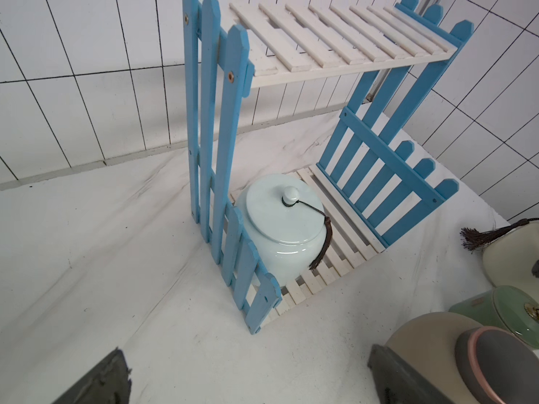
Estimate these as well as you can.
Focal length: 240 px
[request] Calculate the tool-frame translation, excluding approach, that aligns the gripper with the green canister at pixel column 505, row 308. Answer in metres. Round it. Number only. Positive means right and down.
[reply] [0.36, 0.17]
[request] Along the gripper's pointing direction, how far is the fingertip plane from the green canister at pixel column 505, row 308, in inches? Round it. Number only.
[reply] 7
